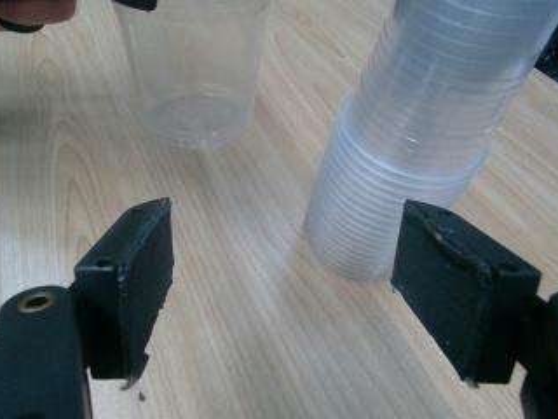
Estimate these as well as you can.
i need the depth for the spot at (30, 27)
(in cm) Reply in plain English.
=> The range from the camera to the spot at (30, 27) is 19.7 centimetres.
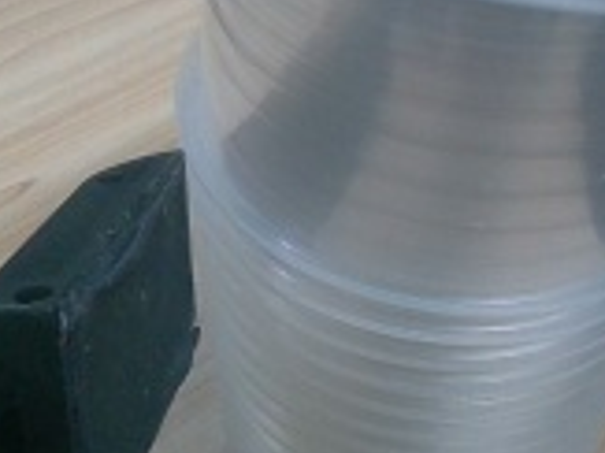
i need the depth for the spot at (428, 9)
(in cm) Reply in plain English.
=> The range from the camera to the spot at (428, 9) is 6.2 centimetres.
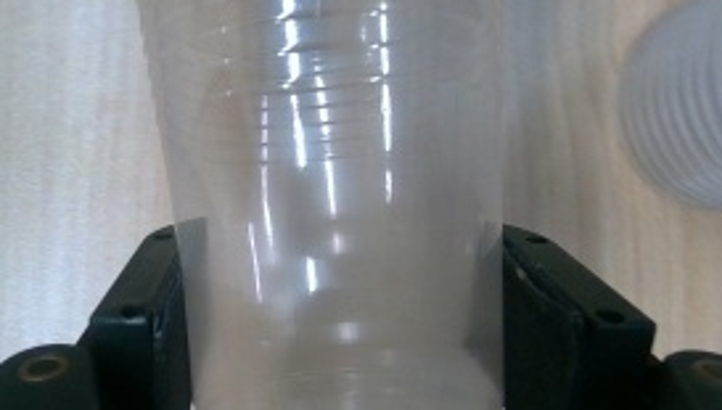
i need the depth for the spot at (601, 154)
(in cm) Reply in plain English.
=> The range from the camera to the spot at (601, 154) is 20.1 centimetres.
